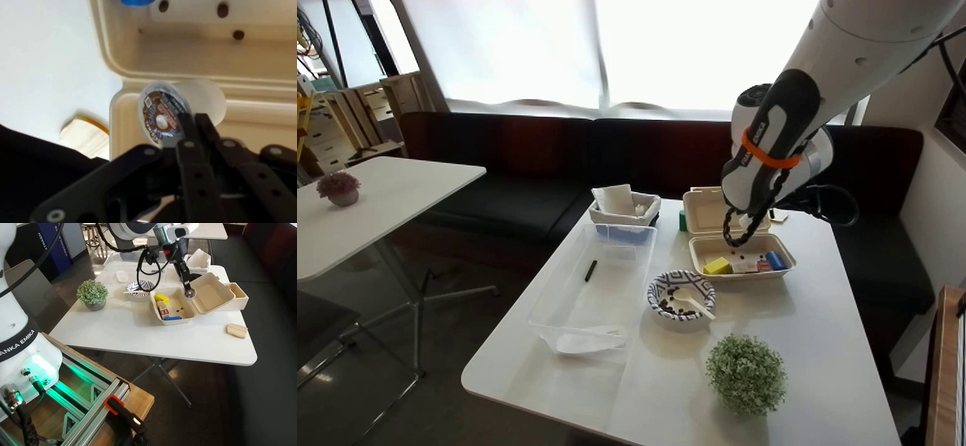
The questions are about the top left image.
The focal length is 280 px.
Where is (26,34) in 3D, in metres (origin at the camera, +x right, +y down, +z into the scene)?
(-0.130, -0.082, 0.294)

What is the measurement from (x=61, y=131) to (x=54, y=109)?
0.04 metres

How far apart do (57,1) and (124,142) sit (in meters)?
0.15

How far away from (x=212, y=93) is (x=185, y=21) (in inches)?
4.11

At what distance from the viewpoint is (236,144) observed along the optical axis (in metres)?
0.13

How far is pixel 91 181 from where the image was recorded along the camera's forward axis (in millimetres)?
101

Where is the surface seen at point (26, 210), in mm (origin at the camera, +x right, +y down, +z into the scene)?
(-356, 289, 816)

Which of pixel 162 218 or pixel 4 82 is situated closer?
pixel 162 218

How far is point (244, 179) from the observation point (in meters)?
0.10

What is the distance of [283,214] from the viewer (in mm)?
79

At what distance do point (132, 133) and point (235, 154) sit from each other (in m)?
0.18

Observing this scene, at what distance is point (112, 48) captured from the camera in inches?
9.67

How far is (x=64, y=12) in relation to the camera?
269 millimetres

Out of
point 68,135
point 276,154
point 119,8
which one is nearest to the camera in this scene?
point 276,154

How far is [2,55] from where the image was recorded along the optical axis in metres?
0.32

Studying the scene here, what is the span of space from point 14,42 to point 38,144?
663mm

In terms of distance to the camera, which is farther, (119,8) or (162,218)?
(119,8)

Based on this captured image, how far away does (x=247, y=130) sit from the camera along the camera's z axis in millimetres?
287

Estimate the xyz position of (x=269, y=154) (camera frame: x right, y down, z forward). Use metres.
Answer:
(0.050, 0.018, 0.120)

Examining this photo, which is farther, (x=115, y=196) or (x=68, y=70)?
(x=68, y=70)

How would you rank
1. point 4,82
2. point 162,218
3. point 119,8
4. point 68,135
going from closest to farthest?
point 162,218
point 119,8
point 4,82
point 68,135

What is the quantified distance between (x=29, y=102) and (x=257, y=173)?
0.33 meters

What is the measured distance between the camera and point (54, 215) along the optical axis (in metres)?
0.09
